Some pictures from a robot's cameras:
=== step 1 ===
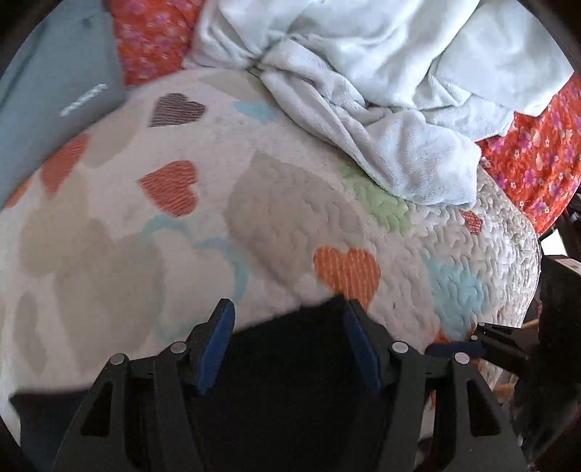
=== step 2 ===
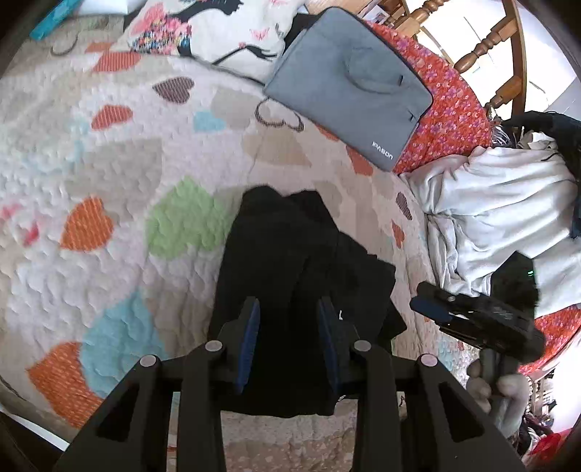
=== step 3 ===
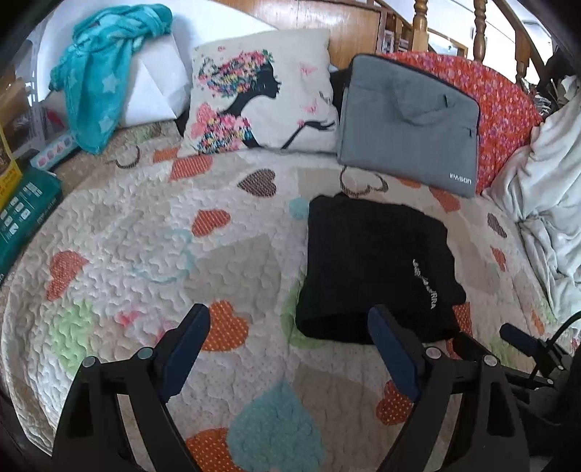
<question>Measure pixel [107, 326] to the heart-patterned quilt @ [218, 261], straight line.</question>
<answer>Looks like 16.7 centimetres.</answer>
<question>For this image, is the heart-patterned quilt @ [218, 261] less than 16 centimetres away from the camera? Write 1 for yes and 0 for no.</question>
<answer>0</answer>
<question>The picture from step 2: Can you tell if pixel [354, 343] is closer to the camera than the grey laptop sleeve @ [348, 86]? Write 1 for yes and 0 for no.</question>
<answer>1</answer>
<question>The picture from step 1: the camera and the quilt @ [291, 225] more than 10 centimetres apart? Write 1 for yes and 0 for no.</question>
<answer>1</answer>
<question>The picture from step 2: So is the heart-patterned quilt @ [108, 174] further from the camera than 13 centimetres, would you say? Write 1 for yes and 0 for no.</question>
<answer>1</answer>
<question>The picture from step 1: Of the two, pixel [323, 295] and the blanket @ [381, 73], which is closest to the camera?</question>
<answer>Looks like pixel [323, 295].</answer>
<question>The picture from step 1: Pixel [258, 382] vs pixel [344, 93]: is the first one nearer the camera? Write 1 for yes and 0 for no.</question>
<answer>1</answer>
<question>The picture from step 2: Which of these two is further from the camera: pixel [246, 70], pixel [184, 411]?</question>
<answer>Pixel [246, 70] is further.</answer>
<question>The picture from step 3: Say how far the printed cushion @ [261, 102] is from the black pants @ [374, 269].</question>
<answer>My estimate is 39.8 centimetres.</answer>
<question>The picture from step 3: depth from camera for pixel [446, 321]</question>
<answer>About 18.4 centimetres.</answer>
